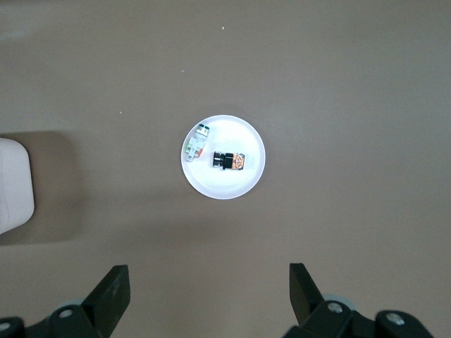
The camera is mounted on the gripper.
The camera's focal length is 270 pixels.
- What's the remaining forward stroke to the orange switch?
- around 0.430 m
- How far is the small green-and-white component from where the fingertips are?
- around 0.433 m
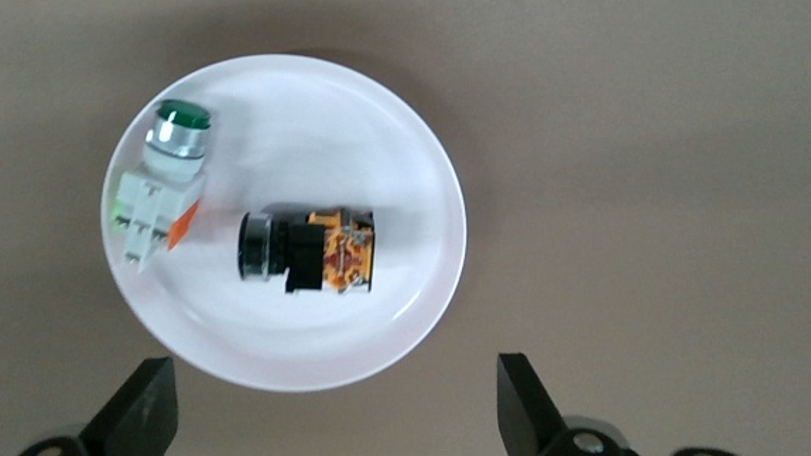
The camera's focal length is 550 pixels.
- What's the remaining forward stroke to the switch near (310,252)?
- around 0.107 m
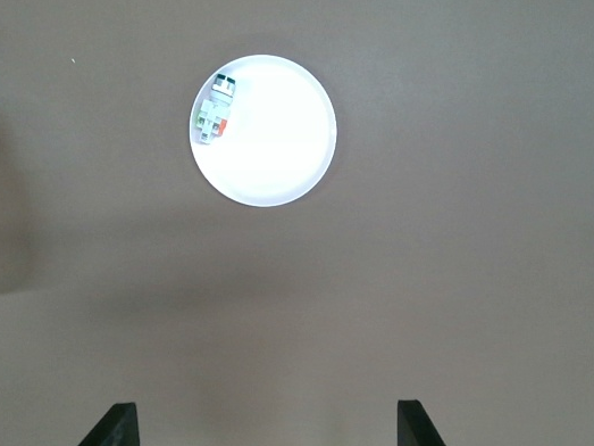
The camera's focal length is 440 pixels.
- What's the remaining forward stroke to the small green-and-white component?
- around 0.385 m
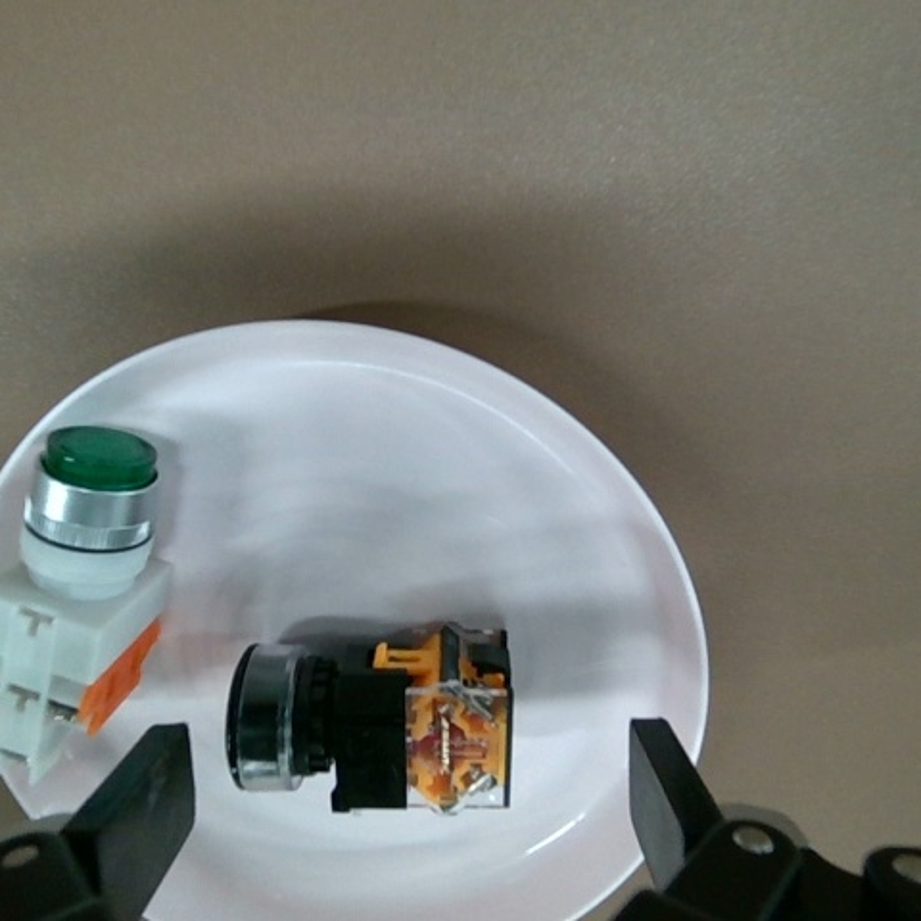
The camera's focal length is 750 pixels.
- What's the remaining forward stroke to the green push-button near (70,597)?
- around 0.007 m
